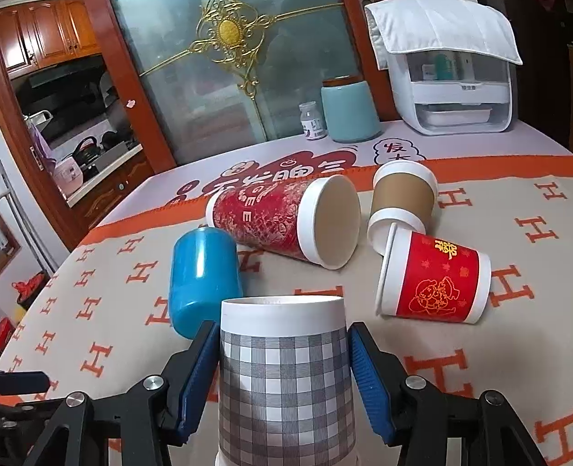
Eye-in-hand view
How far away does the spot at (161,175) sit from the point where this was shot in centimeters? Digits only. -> 81.3
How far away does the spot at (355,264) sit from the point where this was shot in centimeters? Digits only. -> 26.8
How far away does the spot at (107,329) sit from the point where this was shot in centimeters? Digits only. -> 28.8
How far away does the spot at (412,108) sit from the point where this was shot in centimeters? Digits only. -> 47.7
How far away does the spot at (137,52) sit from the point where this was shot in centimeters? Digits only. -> 63.6
